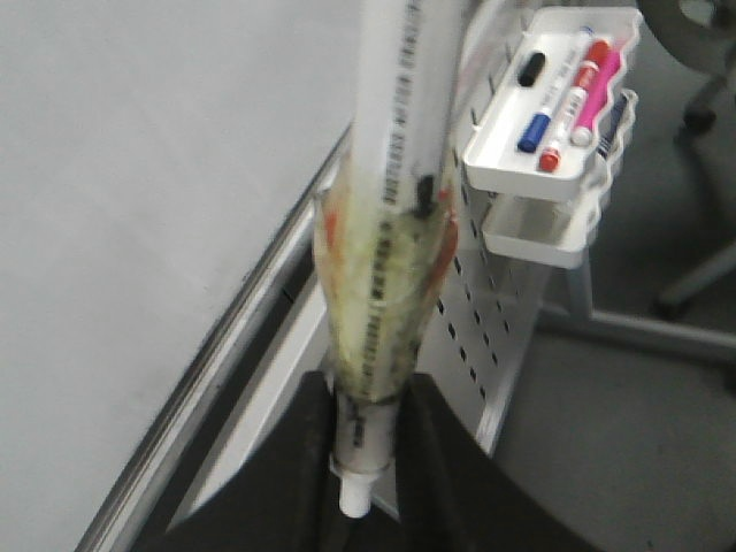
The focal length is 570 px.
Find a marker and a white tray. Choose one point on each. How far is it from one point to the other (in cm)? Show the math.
Marker: at (533, 135), depth ≈ 43.3 cm
White tray: at (499, 167), depth ≈ 41.0 cm
Gap across the image ≈ 4.1 cm
Depth gap = 43.3 - 41.0 = 2.3 cm
Total distance = sqrt(gap across the image^2 + depth gap^2) = sqrt(4.1^2 + 2.3^2) = 4.7 cm
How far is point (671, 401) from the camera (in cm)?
91.4
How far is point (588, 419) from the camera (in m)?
0.934
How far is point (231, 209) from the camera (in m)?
0.222
